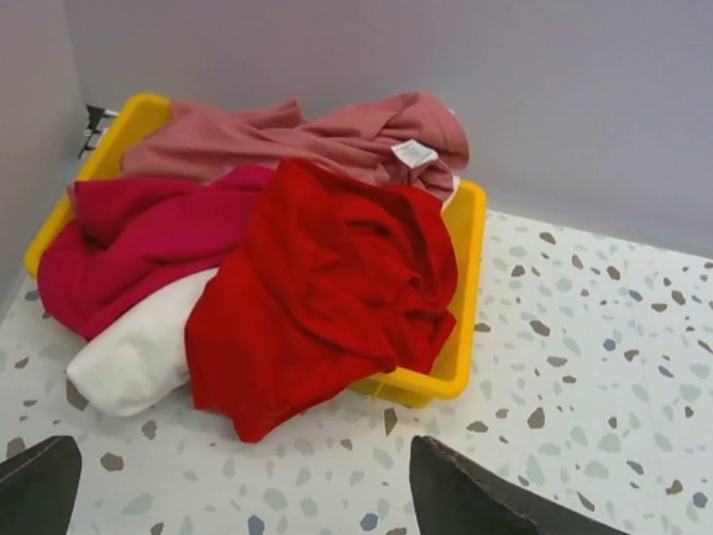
> Is the gripper on the left-hand side of the white label? Answer in JSON.
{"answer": true}
> Would moving the gripper to the right take it toward the red cloth seen at [333, 293]? Answer in JSON.
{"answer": true}
> For the white label to reach the red cloth seen at [333, 293], which vertical direction in the image does it need to move? Answer in JSON.
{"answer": "down"}
